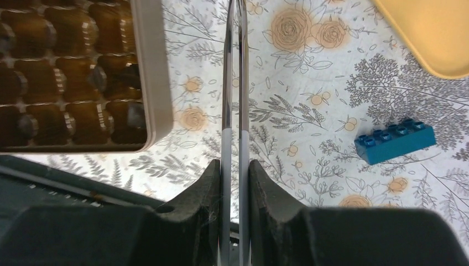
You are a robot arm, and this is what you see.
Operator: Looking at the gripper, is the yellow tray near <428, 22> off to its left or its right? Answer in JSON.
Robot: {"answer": "right"}
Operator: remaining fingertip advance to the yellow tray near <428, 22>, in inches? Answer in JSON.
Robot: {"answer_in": 5.8}
